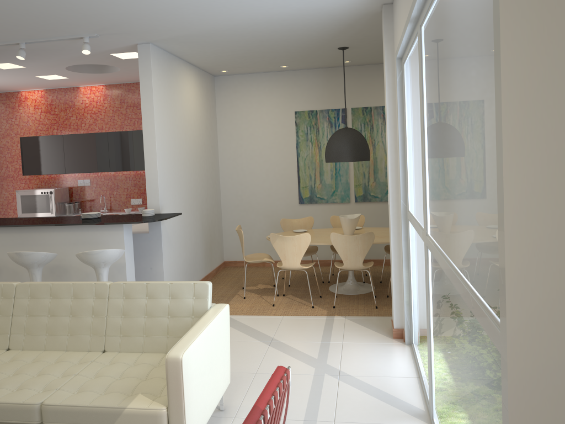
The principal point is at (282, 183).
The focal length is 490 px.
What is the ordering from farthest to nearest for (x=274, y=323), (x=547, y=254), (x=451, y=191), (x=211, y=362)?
(x=274, y=323)
(x=211, y=362)
(x=451, y=191)
(x=547, y=254)

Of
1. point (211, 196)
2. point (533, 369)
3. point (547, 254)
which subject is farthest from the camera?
point (211, 196)

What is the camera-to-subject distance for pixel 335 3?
14.7 feet

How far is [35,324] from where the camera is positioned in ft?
12.1

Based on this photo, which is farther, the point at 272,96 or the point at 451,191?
the point at 272,96

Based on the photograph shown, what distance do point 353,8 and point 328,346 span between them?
3.23 meters

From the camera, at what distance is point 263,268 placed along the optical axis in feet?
26.3

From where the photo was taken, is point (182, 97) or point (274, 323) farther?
point (182, 97)

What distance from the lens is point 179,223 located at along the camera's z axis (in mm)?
6320

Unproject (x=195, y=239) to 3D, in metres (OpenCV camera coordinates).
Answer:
(-1.23, 0.79, 6.87)

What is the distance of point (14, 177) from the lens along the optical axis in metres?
8.79

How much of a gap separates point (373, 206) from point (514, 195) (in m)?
6.77

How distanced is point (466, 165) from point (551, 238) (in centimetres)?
106

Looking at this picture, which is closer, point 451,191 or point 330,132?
point 451,191

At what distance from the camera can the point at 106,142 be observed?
808 centimetres

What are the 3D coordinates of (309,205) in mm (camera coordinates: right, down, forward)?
(445, 366, 7956)

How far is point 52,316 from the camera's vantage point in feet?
12.1

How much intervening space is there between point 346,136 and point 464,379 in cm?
440

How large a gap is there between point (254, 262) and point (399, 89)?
3.05m

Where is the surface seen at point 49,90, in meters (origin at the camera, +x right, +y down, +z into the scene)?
(-4.09, -1.62, 8.58)

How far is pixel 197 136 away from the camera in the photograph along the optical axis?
7.12 m

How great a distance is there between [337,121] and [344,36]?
7.07 ft

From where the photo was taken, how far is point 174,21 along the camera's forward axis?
4847mm
